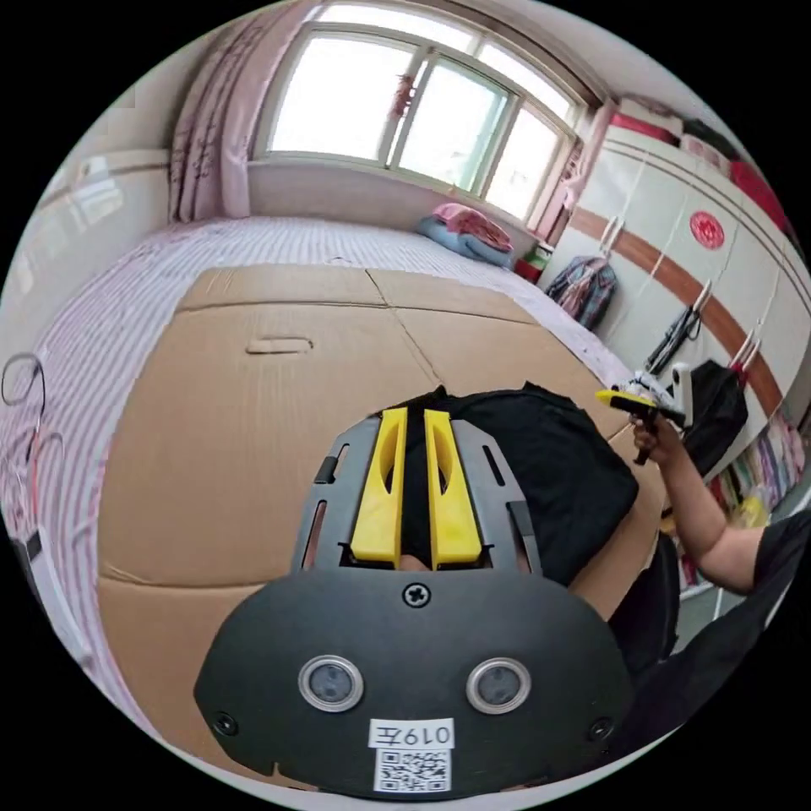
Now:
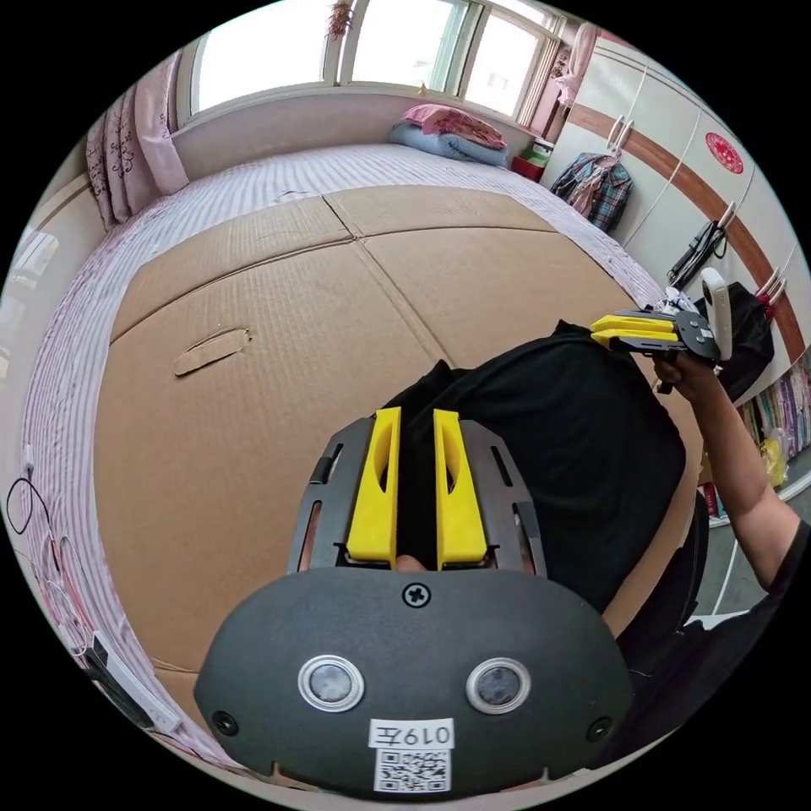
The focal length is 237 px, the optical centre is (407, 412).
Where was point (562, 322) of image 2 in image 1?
[528, 382]
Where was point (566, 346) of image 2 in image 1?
[529, 397]
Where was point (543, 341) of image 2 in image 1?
[513, 391]
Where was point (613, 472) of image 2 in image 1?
[568, 481]
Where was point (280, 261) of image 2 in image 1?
[336, 307]
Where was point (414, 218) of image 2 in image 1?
[432, 302]
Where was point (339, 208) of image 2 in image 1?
[377, 281]
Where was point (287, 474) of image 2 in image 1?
[328, 429]
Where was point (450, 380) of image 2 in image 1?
[445, 399]
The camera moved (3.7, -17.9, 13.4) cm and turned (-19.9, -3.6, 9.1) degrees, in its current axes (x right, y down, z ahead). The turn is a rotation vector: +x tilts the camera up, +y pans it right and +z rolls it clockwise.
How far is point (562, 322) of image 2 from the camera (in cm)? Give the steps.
Same point in image 1: (528, 382)
Lens distortion: too large to triangulate
Depth ≈ 47.7 cm
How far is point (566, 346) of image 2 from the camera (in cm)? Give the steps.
Same point in image 1: (529, 397)
Lens distortion: too large to triangulate
Depth ≈ 43.6 cm
